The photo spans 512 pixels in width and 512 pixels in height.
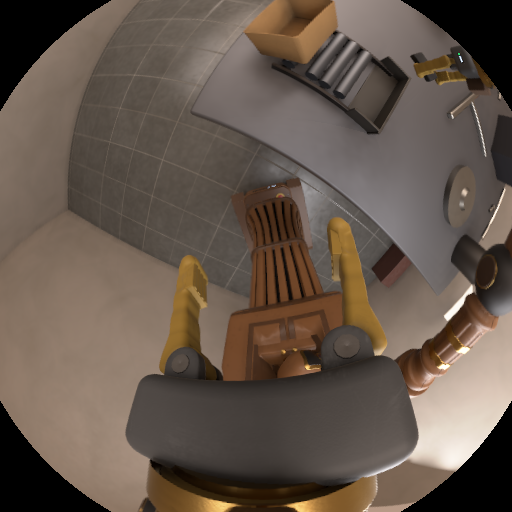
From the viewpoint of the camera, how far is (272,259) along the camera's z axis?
2.226 ft

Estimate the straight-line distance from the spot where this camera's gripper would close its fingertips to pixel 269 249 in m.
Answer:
0.61

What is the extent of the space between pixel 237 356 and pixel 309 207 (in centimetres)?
113.7

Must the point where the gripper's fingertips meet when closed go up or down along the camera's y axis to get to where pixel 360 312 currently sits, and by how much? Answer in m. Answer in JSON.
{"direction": "down", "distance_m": 0.026}

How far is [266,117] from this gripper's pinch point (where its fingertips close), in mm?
352

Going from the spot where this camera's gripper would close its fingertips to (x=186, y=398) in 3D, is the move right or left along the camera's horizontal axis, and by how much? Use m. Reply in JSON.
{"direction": "left", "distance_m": 0.025}

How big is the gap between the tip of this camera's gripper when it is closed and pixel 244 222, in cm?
106.6

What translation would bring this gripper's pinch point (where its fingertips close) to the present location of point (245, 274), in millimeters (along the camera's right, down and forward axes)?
(-100, 171, 1458)

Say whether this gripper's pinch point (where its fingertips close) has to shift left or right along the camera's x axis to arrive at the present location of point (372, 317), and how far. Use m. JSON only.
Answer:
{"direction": "right", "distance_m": 0.040}

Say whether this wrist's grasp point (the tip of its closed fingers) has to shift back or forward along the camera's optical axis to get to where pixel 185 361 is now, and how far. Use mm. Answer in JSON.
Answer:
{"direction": "back", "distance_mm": 76}

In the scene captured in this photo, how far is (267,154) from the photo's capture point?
1032 millimetres

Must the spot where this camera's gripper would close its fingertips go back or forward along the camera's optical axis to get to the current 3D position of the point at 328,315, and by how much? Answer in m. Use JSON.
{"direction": "forward", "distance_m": 0.246}

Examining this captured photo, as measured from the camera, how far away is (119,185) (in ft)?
3.64

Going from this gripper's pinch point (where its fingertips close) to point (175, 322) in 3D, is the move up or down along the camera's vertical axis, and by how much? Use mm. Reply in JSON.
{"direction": "down", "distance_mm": 39}

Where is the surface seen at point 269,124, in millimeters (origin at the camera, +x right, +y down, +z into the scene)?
(30, -294, 320)

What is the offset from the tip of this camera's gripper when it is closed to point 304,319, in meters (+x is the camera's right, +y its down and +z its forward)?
(0.109, 0.153, 0.252)

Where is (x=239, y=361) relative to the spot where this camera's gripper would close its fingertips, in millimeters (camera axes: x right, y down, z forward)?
(-42, 241, 213)

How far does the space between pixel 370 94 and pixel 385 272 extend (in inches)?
60.53

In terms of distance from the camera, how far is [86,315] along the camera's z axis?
0.77 meters

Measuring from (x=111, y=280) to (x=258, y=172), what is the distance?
4.598 feet
